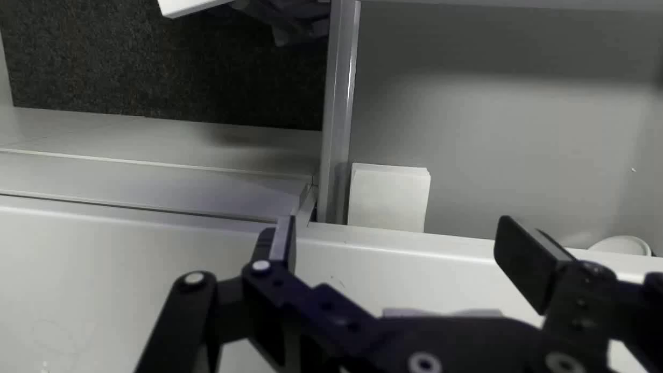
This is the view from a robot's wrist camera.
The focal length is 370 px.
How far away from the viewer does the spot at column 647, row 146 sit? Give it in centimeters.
The camera is 49.9 cm from the spot at column 647, row 146.

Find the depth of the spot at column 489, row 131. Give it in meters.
Roughly 0.513 m from the viewpoint.

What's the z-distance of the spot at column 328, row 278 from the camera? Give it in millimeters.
About 393 mm.

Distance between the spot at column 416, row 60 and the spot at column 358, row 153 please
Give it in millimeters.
Around 148 mm, point to point.

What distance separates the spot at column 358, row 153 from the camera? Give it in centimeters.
That's 53.5 cm.

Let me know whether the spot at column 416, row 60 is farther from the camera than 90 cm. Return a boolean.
False

